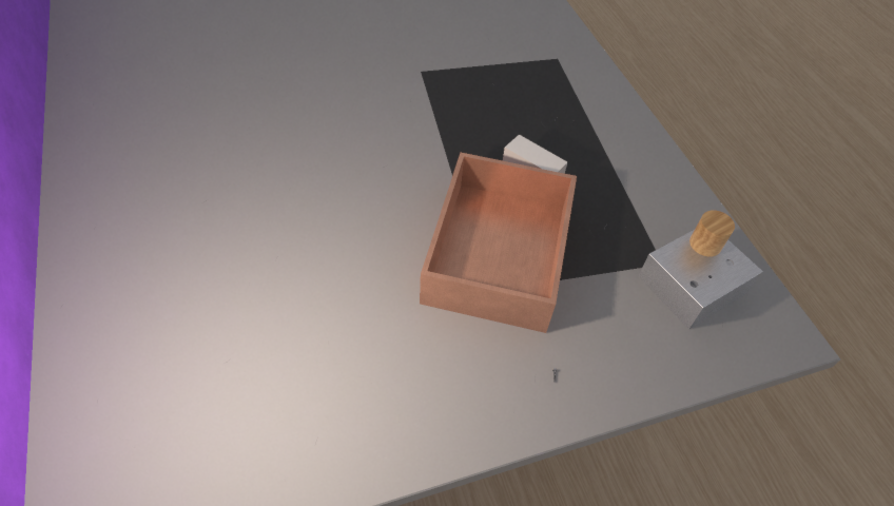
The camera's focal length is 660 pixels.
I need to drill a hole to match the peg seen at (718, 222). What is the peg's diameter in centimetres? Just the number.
5.1
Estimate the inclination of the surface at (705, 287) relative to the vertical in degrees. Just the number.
90
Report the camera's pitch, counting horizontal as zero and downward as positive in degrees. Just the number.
52
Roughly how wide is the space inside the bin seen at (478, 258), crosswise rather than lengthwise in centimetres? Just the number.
18.8
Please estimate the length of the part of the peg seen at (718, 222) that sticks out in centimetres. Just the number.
5.4
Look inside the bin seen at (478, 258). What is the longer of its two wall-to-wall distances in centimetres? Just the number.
25.4
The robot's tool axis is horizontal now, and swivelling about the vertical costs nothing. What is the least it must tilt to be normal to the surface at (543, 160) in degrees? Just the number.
90
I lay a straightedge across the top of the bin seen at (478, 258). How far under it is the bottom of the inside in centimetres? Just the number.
7.3
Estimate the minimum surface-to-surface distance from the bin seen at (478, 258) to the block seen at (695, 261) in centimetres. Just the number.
13.4
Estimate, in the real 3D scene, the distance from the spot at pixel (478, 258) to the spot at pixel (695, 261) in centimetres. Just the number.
34.7
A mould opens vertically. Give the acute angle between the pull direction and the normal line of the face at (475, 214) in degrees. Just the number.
0
